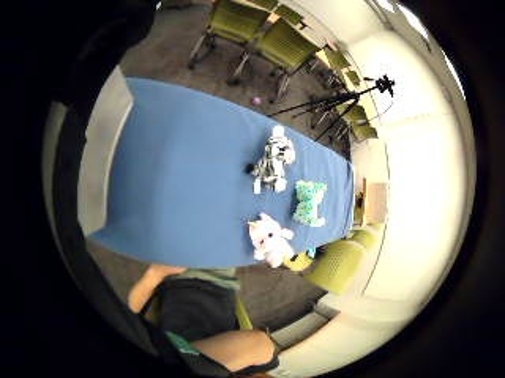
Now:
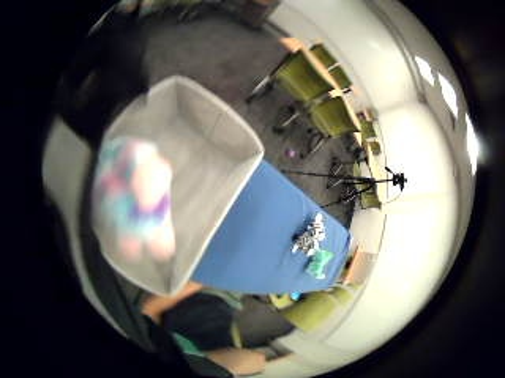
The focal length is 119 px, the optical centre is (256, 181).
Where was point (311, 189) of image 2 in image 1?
hidden
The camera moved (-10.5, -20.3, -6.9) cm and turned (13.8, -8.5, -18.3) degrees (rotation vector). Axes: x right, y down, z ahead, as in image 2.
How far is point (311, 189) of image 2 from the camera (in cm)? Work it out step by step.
Same point in image 1: hidden, so can't triangulate
Depth ≈ 150.9 cm
